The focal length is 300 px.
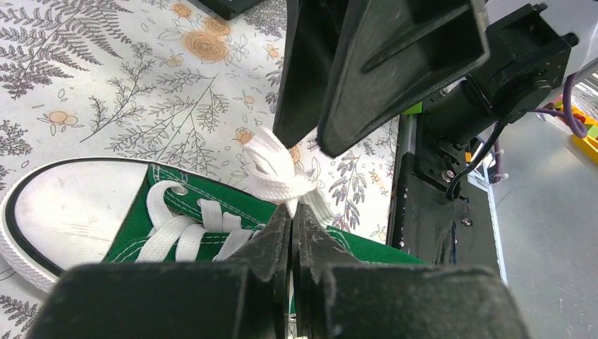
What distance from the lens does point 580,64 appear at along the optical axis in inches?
10.91

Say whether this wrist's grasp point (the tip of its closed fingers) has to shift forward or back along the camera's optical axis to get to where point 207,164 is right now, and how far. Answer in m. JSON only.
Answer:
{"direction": "forward", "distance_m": 0.089}

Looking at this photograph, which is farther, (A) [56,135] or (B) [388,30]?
(A) [56,135]

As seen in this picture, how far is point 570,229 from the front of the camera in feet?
1.35

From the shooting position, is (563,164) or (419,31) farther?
(563,164)

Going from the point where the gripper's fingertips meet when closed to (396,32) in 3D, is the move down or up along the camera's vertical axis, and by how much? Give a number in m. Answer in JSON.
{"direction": "up", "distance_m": 0.075}

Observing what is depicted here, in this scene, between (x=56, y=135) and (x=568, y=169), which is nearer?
(x=56, y=135)

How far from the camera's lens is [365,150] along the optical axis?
1.071 feet

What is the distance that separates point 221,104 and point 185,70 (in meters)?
0.05

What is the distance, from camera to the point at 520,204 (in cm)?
39.4

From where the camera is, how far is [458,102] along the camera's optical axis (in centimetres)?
34.9

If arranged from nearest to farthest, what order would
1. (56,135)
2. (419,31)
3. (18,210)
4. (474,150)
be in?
(419,31), (18,210), (56,135), (474,150)

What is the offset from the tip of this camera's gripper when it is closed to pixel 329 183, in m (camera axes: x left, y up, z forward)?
(-0.029, 0.009, 0.132)

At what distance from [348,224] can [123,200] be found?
175 millimetres

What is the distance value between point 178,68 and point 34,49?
0.336 ft

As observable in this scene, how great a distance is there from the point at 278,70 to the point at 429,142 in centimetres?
19.8

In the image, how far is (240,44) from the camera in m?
0.33

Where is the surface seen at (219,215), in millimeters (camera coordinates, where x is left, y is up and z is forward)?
(44, -23, 165)

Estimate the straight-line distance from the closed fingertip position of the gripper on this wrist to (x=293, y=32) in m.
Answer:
0.09

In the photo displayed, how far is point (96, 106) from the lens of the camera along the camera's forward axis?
22.5 centimetres

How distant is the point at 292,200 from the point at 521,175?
448 mm

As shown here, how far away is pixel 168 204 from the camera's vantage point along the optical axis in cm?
16.5

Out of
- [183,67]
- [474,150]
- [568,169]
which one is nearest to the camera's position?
[183,67]

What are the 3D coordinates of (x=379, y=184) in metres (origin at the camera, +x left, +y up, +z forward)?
(-0.079, -0.012, 0.308)

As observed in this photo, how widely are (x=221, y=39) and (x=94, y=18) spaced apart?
11.4 cm

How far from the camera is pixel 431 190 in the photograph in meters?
0.33

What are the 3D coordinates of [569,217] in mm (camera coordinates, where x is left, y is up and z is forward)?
(-382, -64, 427)
